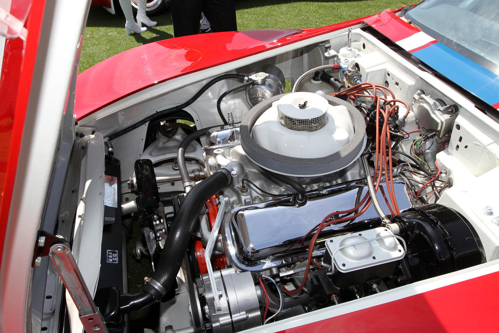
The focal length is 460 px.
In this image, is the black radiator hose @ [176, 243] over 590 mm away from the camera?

yes

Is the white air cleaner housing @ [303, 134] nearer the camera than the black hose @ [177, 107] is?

yes

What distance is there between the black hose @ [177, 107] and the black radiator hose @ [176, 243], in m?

~0.740 m

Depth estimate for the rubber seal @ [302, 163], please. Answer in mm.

~1368 mm

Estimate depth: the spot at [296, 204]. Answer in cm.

~139.6 cm

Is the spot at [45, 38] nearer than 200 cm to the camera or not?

yes

